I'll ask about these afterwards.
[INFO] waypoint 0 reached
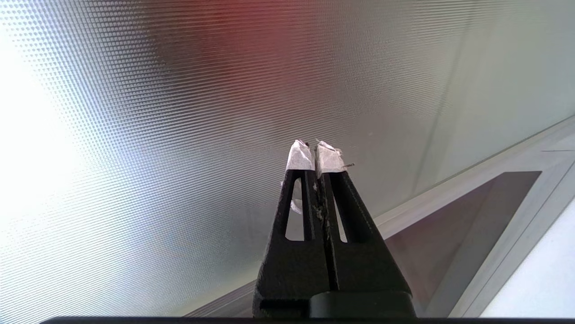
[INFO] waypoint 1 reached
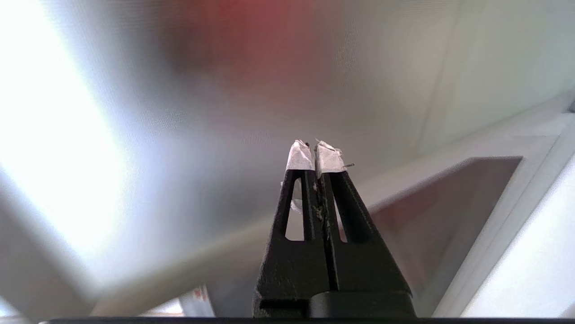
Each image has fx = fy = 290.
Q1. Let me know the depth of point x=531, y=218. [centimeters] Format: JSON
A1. {"answer_cm": 49.9}

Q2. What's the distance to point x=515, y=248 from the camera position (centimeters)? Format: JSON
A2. {"answer_cm": 54.7}

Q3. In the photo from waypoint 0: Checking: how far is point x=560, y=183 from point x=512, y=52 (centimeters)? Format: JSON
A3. {"answer_cm": 23.0}

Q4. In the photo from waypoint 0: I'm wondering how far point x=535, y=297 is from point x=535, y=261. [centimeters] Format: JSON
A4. {"answer_cm": 7.1}

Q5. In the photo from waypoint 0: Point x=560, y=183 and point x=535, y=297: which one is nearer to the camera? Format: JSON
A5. {"answer": "point x=560, y=183"}

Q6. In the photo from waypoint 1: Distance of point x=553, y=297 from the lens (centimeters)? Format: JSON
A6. {"answer_cm": 47.4}

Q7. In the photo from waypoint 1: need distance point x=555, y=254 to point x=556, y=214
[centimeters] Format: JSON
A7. {"answer_cm": 6.6}

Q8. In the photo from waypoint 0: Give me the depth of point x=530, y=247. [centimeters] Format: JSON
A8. {"answer_cm": 48.3}

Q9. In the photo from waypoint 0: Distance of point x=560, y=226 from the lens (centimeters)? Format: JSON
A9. {"answer_cm": 43.8}

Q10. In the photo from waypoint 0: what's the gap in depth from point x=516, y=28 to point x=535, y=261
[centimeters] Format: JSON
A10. {"answer_cm": 19.3}

